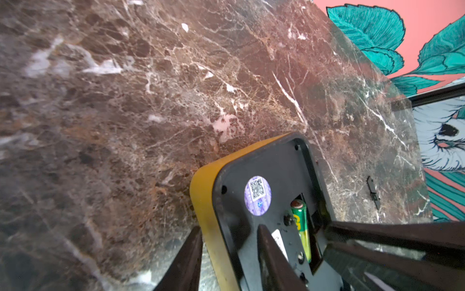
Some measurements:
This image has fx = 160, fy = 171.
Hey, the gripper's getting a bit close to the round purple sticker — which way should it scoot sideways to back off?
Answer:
left
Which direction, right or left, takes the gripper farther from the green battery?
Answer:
left
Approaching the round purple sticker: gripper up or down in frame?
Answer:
up
